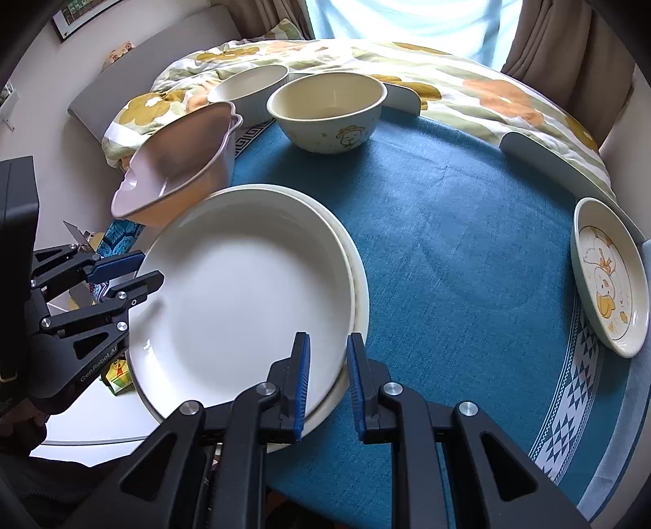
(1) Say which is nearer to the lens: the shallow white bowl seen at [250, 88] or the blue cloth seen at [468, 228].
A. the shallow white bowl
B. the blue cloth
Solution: B. the blue cloth
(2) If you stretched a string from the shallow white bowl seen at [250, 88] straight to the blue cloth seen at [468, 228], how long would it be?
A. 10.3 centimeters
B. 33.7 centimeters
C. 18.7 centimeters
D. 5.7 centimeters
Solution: B. 33.7 centimeters
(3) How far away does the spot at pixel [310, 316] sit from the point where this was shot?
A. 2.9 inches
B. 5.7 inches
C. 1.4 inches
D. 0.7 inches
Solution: B. 5.7 inches
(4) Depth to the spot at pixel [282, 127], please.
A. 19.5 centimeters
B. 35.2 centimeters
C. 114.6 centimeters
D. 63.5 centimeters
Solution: A. 19.5 centimeters
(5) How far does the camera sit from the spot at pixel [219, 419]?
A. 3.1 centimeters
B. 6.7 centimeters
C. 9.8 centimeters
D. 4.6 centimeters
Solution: B. 6.7 centimeters
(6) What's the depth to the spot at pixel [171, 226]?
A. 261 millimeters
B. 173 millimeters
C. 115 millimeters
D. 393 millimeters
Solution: B. 173 millimeters
